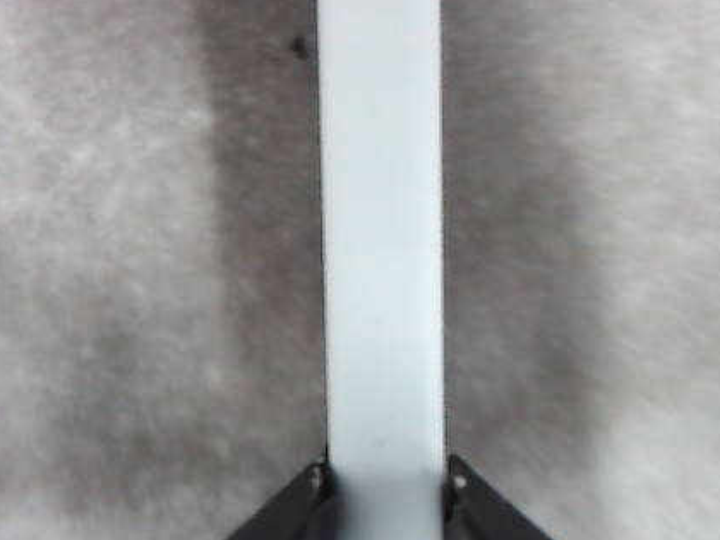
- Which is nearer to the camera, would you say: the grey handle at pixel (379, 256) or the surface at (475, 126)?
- Should be the grey handle at pixel (379, 256).
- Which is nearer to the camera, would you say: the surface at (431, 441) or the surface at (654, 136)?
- Should be the surface at (431, 441).
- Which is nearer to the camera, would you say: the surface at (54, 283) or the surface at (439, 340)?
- Should be the surface at (439, 340).
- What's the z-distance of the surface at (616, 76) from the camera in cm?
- Roughly 14.8 cm from the viewpoint.
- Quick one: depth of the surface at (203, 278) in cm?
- Looks like 13.8 cm.
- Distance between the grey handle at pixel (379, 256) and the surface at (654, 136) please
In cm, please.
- About 6.6 cm apart.
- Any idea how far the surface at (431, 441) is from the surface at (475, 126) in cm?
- Around 6.1 cm, point to point.
